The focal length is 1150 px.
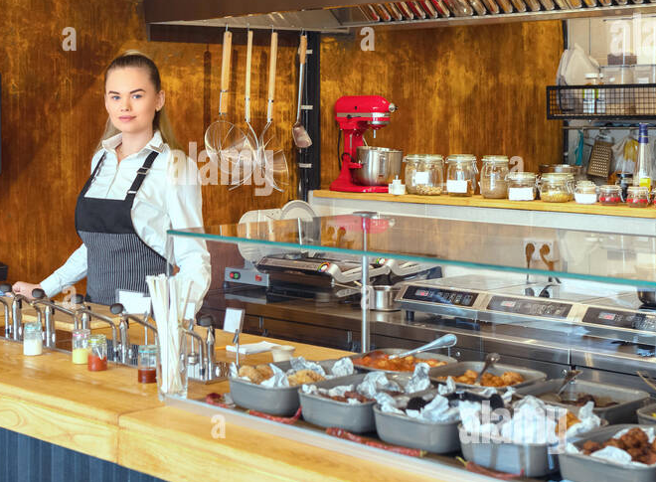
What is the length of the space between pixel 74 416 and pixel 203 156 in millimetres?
2566

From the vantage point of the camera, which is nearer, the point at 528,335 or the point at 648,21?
the point at 528,335

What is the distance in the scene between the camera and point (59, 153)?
416cm

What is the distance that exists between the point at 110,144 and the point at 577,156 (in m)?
3.91

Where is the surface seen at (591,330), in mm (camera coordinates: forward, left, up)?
(2180, -482, -164)

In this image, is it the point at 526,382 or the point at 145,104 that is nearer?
the point at 526,382

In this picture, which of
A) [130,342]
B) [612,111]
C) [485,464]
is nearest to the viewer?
[485,464]

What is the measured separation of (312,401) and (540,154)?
4655 mm

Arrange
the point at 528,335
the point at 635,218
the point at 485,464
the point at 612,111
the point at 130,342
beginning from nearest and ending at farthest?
the point at 485,464
the point at 528,335
the point at 130,342
the point at 635,218
the point at 612,111

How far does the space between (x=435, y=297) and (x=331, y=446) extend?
0.47 m

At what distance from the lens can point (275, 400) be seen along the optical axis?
210 centimetres

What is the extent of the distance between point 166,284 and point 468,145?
384 centimetres

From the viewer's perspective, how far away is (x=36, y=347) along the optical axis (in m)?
2.77

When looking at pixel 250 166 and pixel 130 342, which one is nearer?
pixel 130 342

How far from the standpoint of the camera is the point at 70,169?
4.20 meters

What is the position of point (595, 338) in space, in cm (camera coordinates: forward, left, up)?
(220, -49, -18)

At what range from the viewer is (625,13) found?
4226 millimetres

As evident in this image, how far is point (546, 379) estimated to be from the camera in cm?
207

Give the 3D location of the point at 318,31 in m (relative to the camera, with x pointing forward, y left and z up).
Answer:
(5.02, 0.04, 0.91)

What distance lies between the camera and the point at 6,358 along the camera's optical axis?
2745 mm

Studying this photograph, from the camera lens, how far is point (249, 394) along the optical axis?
2.14 metres

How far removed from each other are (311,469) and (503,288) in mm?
557

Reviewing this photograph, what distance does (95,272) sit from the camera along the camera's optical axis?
3294mm
